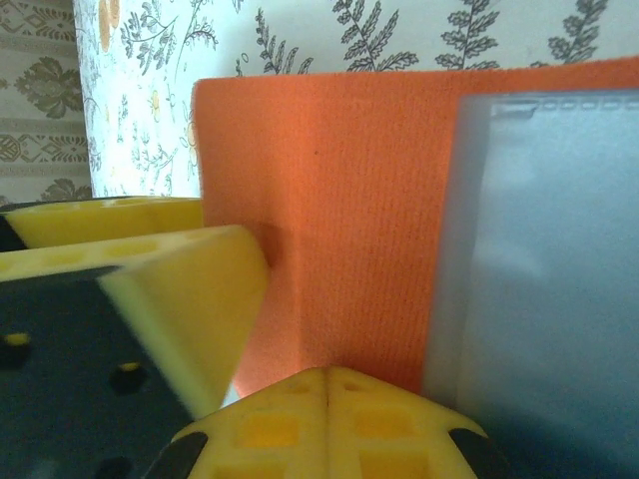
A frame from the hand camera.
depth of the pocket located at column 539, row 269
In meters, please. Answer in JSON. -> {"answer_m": 0.054}
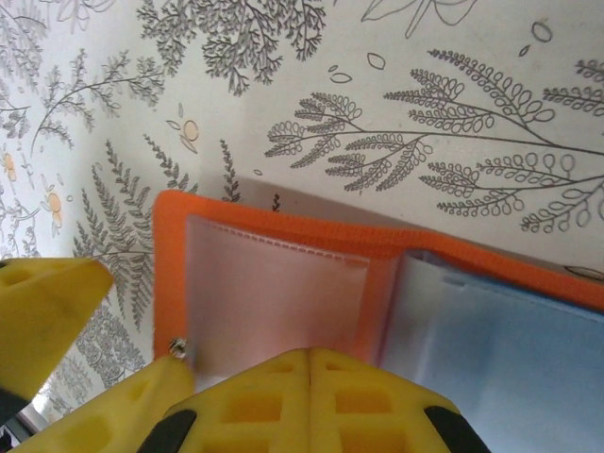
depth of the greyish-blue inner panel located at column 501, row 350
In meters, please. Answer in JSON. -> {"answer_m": 0.081}
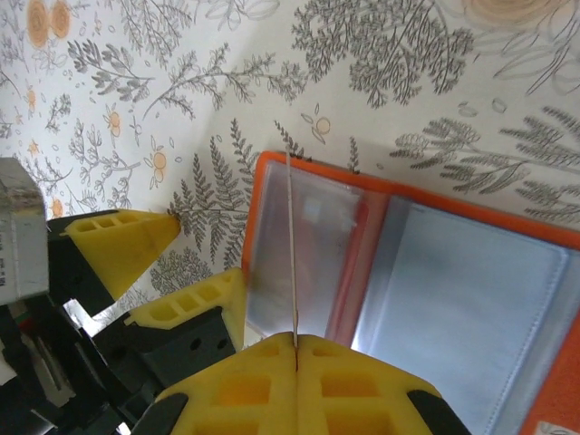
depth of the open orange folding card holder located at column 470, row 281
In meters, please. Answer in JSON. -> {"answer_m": 0.140}
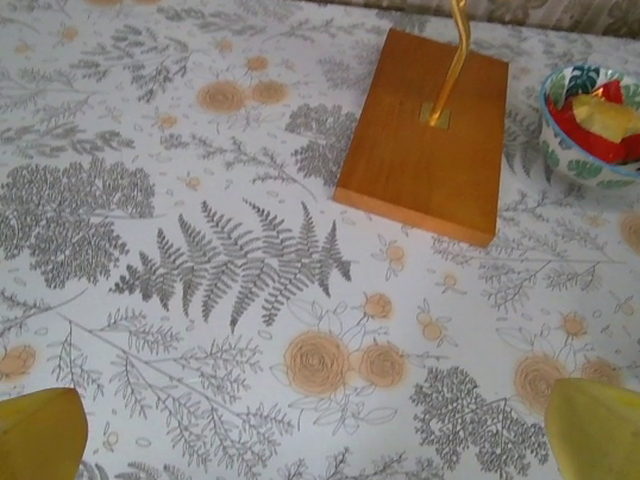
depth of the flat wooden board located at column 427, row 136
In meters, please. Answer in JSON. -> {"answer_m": 0.379}
